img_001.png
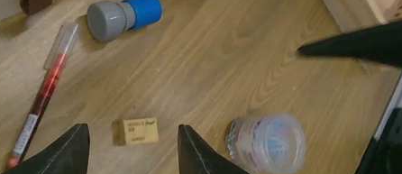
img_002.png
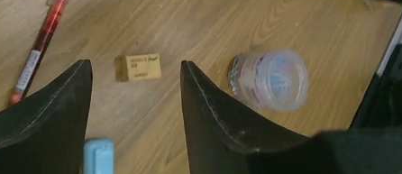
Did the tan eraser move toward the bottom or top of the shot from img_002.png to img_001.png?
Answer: bottom
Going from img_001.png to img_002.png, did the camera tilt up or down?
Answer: down
